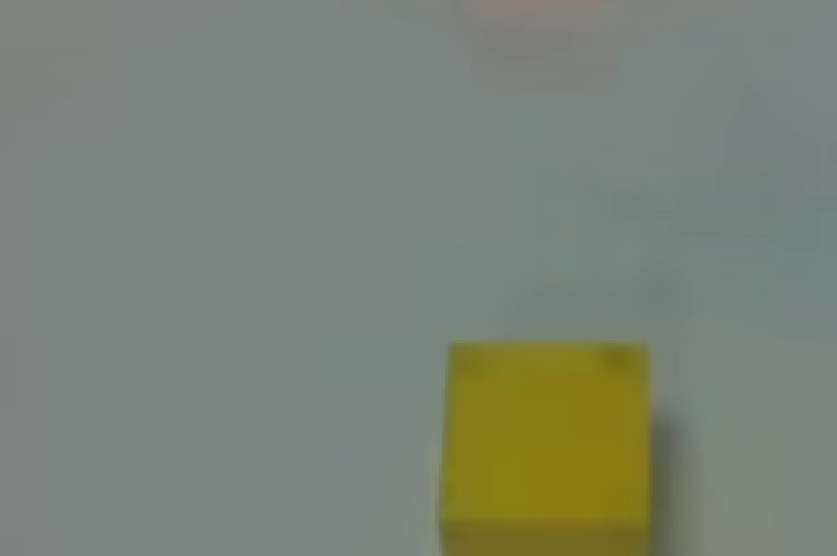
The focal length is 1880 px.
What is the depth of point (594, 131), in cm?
45.4
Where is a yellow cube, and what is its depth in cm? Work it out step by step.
Pixel: (542, 508)
Edge pixels: (443, 475), (650, 475)
Size in pixels = 650 - 443 = 207 px
True size: about 3.9 cm
Distance from the camera = focal length * true size / size in pixels = 1880 * 3.9 / 207 = 35.4 cm
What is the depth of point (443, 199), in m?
0.442
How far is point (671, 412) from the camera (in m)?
0.406
